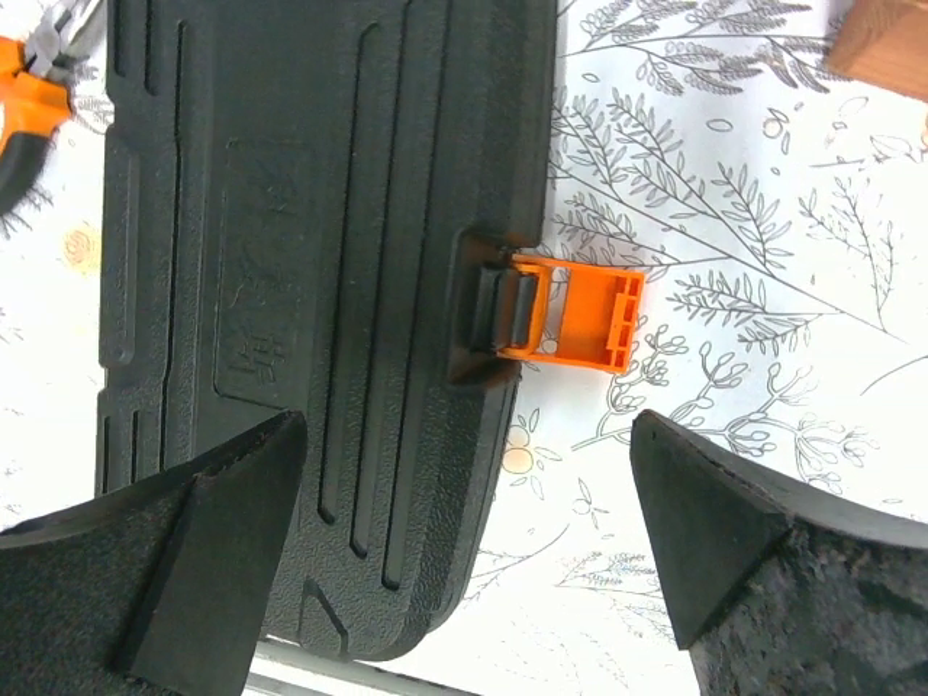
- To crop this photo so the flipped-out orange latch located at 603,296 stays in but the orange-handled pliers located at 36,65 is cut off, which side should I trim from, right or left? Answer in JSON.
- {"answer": "left"}
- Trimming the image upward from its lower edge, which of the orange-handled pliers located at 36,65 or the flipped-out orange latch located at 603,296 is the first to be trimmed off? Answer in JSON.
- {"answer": "the flipped-out orange latch"}
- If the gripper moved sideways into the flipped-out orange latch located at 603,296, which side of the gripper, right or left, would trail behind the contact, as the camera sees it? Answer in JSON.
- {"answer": "left"}
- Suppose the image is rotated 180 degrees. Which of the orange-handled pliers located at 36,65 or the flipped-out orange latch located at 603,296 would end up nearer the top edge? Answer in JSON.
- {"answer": "the flipped-out orange latch"}
